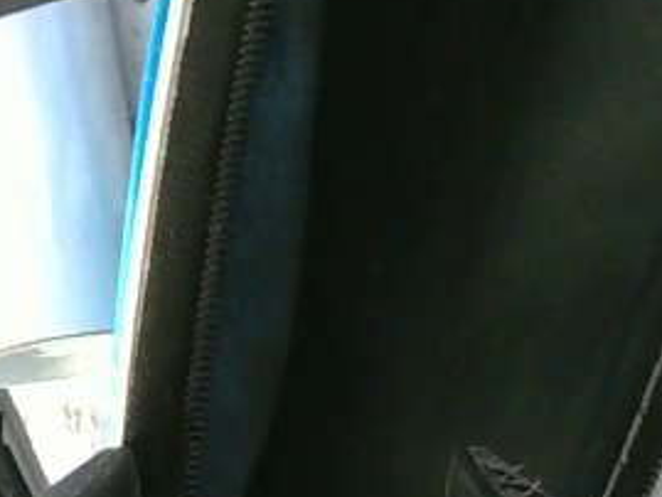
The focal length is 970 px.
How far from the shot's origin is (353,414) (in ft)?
0.578

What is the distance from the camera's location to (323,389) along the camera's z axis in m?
0.172

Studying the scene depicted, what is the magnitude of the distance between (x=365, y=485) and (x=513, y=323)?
1.61 inches

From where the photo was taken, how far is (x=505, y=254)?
0.178 m

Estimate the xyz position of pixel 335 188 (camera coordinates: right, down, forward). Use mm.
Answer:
(1, -10, 162)

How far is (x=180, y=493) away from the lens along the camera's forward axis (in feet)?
0.470

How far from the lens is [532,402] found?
7.13 inches

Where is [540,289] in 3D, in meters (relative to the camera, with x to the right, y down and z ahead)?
(0.038, 0.008, 0.178)

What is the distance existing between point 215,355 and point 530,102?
0.073 metres

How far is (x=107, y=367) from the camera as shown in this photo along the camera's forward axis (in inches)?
13.03

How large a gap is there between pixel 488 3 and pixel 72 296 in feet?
0.464

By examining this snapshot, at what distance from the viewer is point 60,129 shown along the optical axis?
0.274 metres

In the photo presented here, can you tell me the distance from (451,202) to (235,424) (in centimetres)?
5.6

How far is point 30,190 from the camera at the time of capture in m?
0.265

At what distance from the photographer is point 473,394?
0.181 meters

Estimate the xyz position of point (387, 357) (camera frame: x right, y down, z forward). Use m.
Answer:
(0.010, 0.020, 0.177)

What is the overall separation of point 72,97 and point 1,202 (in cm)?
3.8

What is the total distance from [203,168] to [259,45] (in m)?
0.019
